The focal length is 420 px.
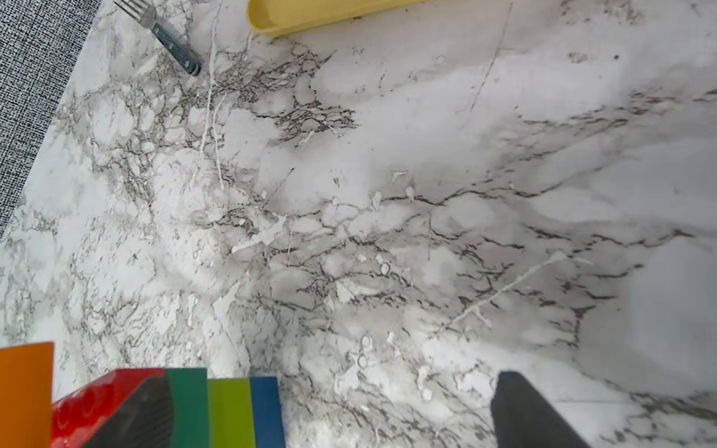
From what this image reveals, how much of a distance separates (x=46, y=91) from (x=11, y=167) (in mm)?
120

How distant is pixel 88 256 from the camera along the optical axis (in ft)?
1.305

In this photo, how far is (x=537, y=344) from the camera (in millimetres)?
169

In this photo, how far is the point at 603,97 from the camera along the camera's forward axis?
0.561ft

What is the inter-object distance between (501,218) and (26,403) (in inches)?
6.82

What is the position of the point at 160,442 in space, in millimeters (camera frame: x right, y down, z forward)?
(-43, 43, 94)

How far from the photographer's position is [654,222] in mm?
156

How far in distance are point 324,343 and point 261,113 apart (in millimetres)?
160

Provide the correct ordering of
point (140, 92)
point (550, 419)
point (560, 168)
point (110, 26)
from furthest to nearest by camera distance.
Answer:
point (110, 26)
point (140, 92)
point (560, 168)
point (550, 419)

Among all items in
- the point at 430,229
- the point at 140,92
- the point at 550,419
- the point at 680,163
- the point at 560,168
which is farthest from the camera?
the point at 140,92

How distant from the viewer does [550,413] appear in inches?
3.48

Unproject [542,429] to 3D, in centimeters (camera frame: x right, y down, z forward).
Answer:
(3.3, 3.4, 8.6)

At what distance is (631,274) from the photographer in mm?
157

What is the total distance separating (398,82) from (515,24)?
2.53 inches

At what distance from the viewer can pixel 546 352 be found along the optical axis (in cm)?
16.7

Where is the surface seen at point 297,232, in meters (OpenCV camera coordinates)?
(-0.037, 0.003, 0.251)

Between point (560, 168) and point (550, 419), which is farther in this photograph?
point (560, 168)

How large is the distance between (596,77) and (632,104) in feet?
0.057

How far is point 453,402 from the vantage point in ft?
0.598

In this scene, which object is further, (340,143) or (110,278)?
(110,278)

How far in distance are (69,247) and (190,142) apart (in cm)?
20.1

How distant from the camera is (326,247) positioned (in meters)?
0.236

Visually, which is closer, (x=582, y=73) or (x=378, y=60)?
(x=582, y=73)
